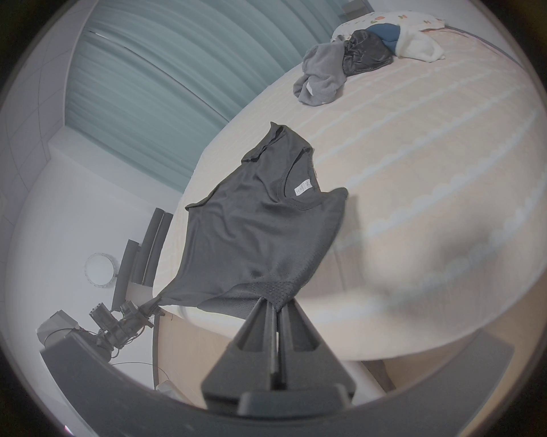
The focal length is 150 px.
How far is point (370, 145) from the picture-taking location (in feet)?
0.597

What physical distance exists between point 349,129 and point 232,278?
0.338 meters

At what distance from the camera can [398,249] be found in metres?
0.121

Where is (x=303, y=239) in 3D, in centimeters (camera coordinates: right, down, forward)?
(3.9, 2.7, 18.7)

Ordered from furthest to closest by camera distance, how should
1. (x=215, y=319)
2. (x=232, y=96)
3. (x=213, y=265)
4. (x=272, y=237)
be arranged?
(x=232, y=96) > (x=213, y=265) > (x=215, y=319) > (x=272, y=237)

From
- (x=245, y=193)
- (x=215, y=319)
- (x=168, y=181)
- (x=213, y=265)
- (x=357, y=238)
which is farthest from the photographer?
(x=168, y=181)

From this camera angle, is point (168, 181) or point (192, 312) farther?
point (168, 181)

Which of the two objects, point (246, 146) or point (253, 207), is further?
point (246, 146)

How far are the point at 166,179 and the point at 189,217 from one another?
7.285ft

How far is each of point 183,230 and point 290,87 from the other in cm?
81.4

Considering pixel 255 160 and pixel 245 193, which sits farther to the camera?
pixel 255 160

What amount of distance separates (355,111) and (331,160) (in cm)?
13.1

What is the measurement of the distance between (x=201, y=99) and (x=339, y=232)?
1.768 metres

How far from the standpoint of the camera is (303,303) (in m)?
0.165

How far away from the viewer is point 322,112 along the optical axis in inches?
11.42

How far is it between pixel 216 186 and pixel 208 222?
13.8 centimetres

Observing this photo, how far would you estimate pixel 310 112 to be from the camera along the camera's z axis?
0.321 metres

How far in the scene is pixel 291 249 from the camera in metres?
0.193

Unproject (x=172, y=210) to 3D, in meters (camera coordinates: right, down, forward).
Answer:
(-1.741, -0.151, 2.248)

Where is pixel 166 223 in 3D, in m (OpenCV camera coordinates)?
(-1.748, 0.076, 2.089)

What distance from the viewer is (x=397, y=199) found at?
13.7 cm

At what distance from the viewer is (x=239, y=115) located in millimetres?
995

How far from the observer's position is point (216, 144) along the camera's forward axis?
3.191 ft
